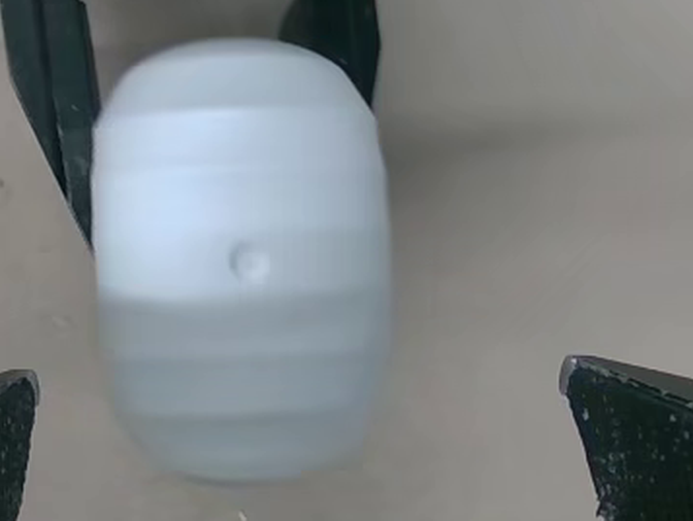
> what depth is the spot at <352, 403> at
Depth: 0.108 m.
> How much is the distance from the spot at <352, 403> to the spot at <338, 210>?
approx 0.027 m
> What distance separates the spot at <651, 395> from the camera?
Depth: 0.085 m.
> How far into the scene is the spot at <301, 119>, counting from the camera?
The spot at <301, 119> sits about 0.104 m away.
> In this picture, how far from the camera is the spot at <311, 210>?
0.102 m, roughly.
> Based on this photo, what's the distance between the spot at <311, 210> and the spot at <301, 119>?
About 0.012 m.
> Estimate how far from the lens the spot at <173, 321> is.
Around 0.099 m.
> What's the distance from my viewpoint to the spot at <338, 210>?
The camera is 0.104 m from the spot at <338, 210>.
